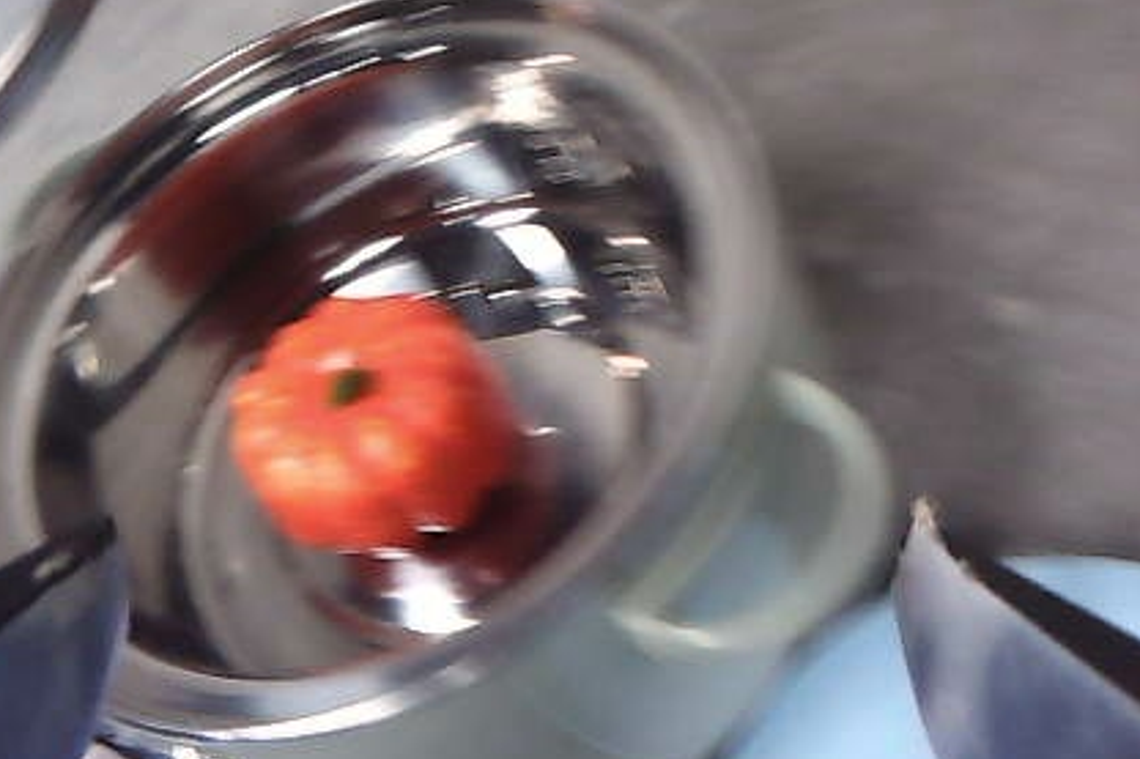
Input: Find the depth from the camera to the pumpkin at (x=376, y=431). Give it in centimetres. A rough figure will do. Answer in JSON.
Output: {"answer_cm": 34}
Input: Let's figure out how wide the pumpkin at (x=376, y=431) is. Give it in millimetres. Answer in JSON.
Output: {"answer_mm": 76}
